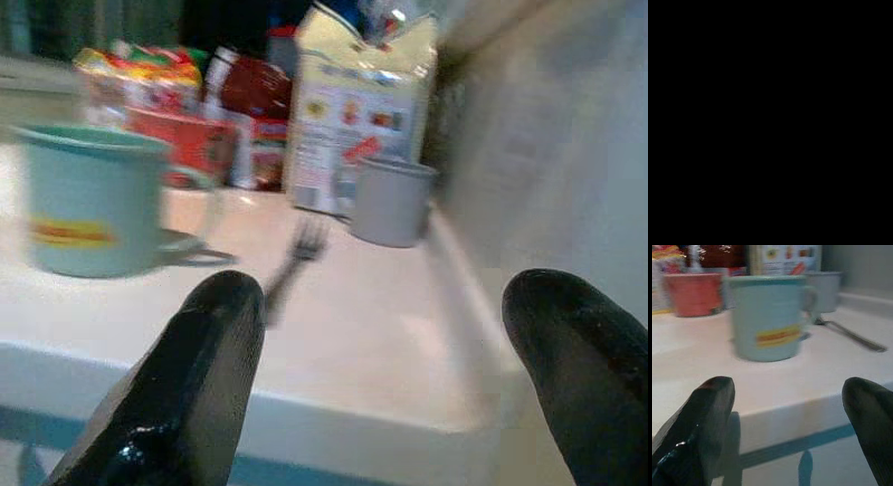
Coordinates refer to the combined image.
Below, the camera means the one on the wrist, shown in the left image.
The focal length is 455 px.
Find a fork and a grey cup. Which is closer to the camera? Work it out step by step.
Fork: at (291, 255), depth ≈ 38.2 cm
Grey cup: at (388, 200), depth ≈ 45.2 cm
Comparison: 38.2 < 45.2
Closer to the camera: fork
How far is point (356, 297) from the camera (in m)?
0.324
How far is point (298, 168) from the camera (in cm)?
52.9
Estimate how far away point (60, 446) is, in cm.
22.1
